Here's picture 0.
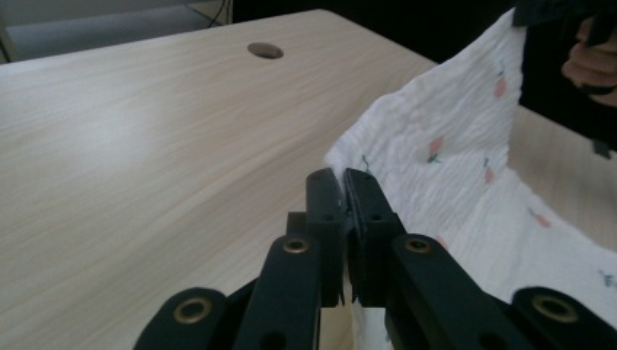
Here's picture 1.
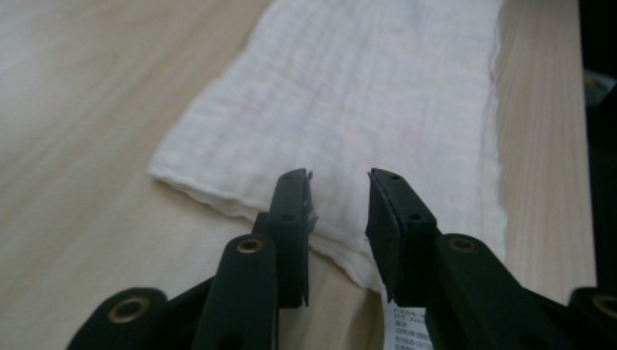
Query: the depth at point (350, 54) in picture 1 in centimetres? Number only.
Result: 18.1
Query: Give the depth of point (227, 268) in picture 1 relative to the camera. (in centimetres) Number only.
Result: 6.2
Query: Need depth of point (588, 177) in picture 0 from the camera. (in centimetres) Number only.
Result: 39.6
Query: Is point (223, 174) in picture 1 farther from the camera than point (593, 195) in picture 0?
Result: nope
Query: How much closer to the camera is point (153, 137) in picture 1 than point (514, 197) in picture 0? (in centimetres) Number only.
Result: 18.1
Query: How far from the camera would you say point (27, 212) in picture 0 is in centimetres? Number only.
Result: 19.8
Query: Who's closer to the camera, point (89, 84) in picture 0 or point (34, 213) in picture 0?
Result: point (34, 213) in picture 0
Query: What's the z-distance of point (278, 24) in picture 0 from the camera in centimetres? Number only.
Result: 51.4
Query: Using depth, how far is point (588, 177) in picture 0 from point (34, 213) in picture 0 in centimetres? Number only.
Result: 56.4
